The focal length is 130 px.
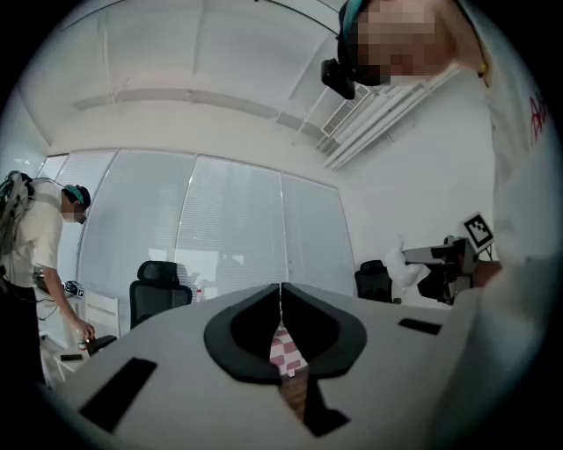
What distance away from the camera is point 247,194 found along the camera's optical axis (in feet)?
4.765

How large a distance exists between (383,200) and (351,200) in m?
0.574

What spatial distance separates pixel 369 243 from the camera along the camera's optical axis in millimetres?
1760

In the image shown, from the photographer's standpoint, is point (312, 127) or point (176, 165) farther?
point (312, 127)

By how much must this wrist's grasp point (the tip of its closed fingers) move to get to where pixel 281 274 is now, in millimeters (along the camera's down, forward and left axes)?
(498, 1208, -7)

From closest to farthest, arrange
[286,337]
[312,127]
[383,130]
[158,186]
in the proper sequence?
[286,337]
[158,186]
[383,130]
[312,127]

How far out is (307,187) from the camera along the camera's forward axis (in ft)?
6.242

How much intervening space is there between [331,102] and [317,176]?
1263mm

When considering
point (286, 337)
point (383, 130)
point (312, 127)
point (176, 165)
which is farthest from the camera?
point (312, 127)

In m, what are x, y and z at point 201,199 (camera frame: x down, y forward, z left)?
(-0.219, 1.208, 0.787)

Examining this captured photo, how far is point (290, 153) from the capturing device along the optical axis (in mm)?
2002

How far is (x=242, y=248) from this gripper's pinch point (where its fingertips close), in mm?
1211

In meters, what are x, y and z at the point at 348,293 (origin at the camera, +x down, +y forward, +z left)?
(0.999, 1.598, -0.952)

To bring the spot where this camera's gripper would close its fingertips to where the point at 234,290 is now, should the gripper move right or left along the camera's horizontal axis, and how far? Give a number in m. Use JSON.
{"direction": "left", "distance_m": 0.422}

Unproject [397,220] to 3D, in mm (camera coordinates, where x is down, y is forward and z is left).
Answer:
(-21, 1466, -1591)

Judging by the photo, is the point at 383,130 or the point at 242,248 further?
the point at 383,130

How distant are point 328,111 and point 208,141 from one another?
1.929 meters

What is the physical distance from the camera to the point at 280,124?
2.175 m

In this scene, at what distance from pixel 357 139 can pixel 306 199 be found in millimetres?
1360

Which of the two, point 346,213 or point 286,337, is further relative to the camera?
point 346,213

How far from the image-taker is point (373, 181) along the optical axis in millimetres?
1881

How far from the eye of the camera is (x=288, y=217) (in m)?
1.590

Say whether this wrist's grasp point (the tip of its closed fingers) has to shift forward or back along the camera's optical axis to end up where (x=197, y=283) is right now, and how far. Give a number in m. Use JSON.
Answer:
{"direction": "forward", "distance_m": 0.858}

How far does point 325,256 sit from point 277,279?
70.9 cm

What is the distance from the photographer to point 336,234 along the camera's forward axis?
72.55 inches

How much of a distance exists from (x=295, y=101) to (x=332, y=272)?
8.469ft

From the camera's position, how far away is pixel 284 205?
1621mm
